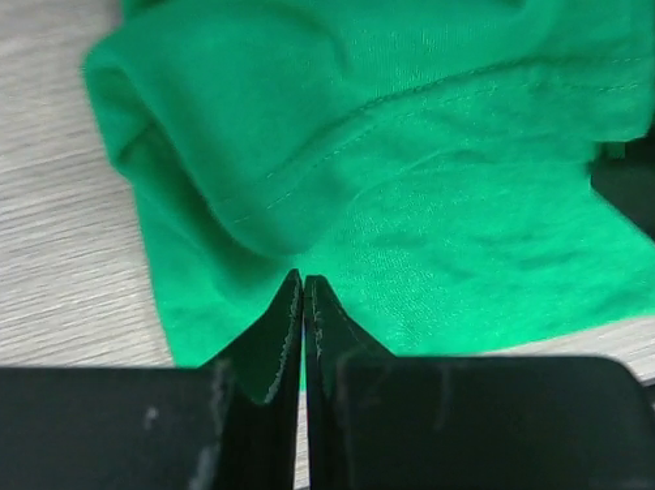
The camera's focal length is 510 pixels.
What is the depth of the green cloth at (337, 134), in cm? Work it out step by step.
True size ≈ 15.3 cm
Endpoints: (103, 134), (643, 134)
Apparent size = 643 - 103 = 540 px
Depth = focal length × true size / apparent size = 510 × 15.3 / 540 = 14.4 cm
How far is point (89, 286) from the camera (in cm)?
16.5
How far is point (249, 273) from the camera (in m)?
0.163
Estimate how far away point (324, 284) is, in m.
0.138
